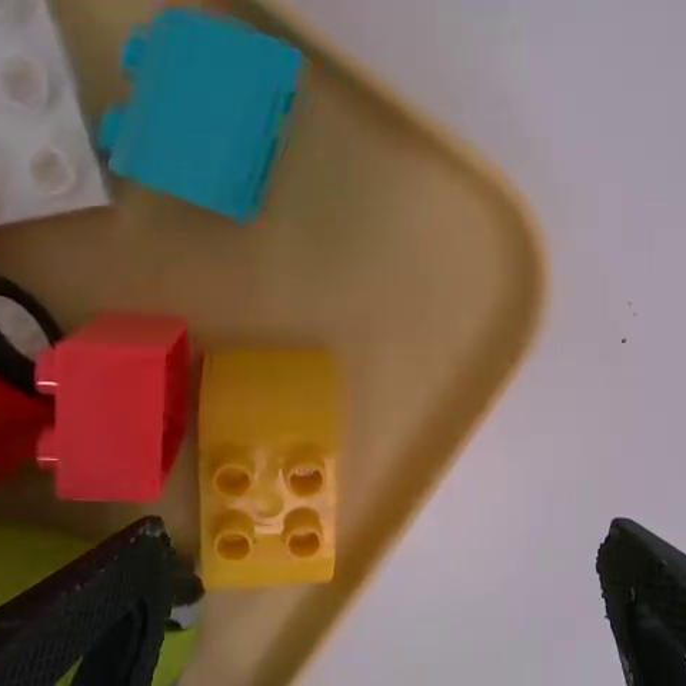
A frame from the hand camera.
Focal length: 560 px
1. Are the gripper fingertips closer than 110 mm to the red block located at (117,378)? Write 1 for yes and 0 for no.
1
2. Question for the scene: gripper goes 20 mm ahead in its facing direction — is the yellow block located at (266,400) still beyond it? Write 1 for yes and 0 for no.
1
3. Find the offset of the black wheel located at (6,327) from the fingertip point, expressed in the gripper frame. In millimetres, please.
75 mm left; 28 mm up; 31 mm forward.
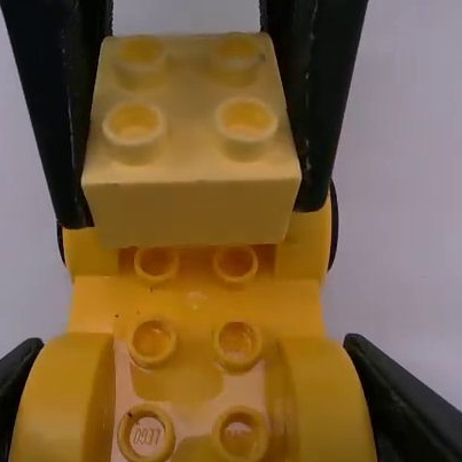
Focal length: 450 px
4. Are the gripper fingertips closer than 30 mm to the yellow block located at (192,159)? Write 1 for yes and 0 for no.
0
